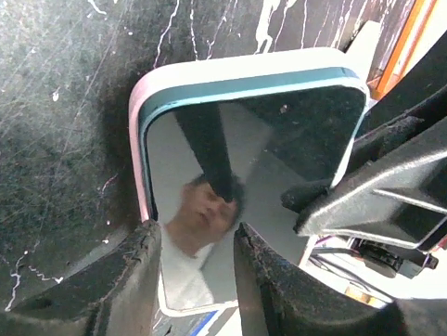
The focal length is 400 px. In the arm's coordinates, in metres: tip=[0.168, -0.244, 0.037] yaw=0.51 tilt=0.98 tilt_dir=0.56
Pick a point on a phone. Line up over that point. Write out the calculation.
Phone: at (252, 128)
Spot straight below the gripper: (192, 224)
Offset right in the picture ~ 0.017 m
Offset up in the picture ~ 0.041 m
Picture right, in the arm's axes = (cos(yaw), sin(yaw)) = (cos(0.51), sin(0.51)) = (0.873, 0.488)
Picture up, in the arm's axes = (-sin(yaw), cos(yaw)) = (-0.488, 0.873)
Move = offset right * picture right + offset up * picture up = 0.017 * (0.873, 0.488) + 0.041 * (-0.488, 0.873) = (-0.005, 0.044) m
New position = tip + move = (0.168, -0.244) + (-0.005, 0.044) = (0.163, -0.200) m
Distance to move = sqrt((-0.005)**2 + 0.044**2) = 0.044 m
Lined up before moving (within 0.02 m)? 0.044 >= 0.02, so no
